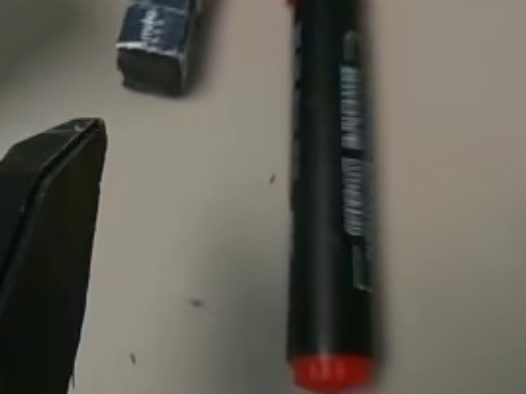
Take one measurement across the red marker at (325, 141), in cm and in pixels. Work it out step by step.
Actual span ≈ 1.8 cm
Edges: (291, 141), (371, 141)
Span in the image = 371 − 291 = 80 px
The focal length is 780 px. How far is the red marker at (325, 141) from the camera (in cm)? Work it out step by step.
Distance from the camera = focal length × actual span ÷ span in the image = 780 × 1.8 ÷ 80 = 17.6 cm
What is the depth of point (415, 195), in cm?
18.3
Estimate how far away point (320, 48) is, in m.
0.181
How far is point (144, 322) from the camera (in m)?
0.168
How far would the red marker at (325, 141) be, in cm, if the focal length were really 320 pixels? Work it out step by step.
Distance from the camera = focal length × actual span ÷ span in the image = 320 × 1.8 ÷ 80 = 7.2 cm
